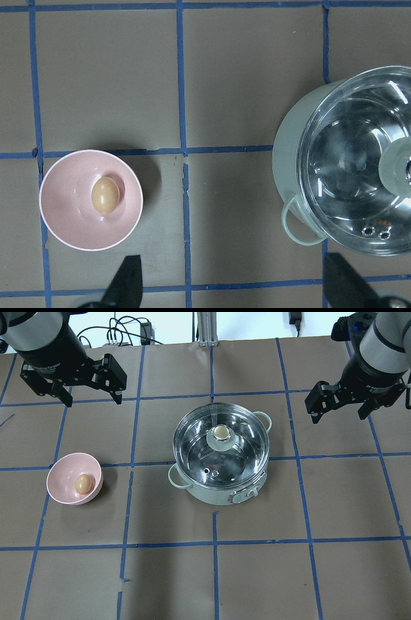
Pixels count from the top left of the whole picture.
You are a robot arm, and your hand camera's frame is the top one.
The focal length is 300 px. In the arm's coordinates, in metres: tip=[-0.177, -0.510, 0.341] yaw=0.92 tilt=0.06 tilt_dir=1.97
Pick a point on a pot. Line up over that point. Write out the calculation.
Pot: at (289, 148)
Spot straight below the gripper: (208, 178)
Offset right in the image ≈ 0.109 m
Offset up in the image ≈ 0.054 m
Image right, in the arm's axes = (cos(yaw), sin(yaw)) = (cos(0.92), sin(0.92)) = (0.606, 0.796)
Image up, in the arm's axes = (-sin(yaw), cos(yaw)) = (-0.796, 0.606)
Move = offset right · image right + offset up · image up = 0.109 · (0.606, 0.796) + 0.054 · (-0.796, 0.606) = (0.023, 0.119) m
New position = tip + move = (-0.177, -0.510) + (0.023, 0.119) = (-0.154, -0.391) m
Distance to move = √(0.023² + 0.119²) = 0.121 m
Lined up before the move (within 0.02 m)? 0.121 ≥ 0.02, so no
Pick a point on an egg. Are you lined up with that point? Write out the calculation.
Egg: at (105, 195)
Spot straight below the gripper: (208, 178)
Offset right in the image ≈ -0.163 m
Offset up in the image ≈ -0.021 m
Image right, in the arm's axes = (cos(yaw), sin(yaw)) = (cos(0.92), sin(0.92)) = (0.606, 0.796)
Image up, in the arm's axes = (-sin(yaw), cos(yaw)) = (-0.796, 0.606)
Move = offset right · image right + offset up · image up = -0.163 · (0.606, 0.796) + (-0.021) · (-0.796, 0.606) = (-0.082, -0.142) m
New position = tip + move = (-0.177, -0.510) + (-0.082, -0.142) = (-0.259, -0.652) m
Distance to move = √((-0.082)² + (-0.142)²) = 0.164 m
Lined up (within 0.02 m)? 0.164 ≥ 0.02, so no
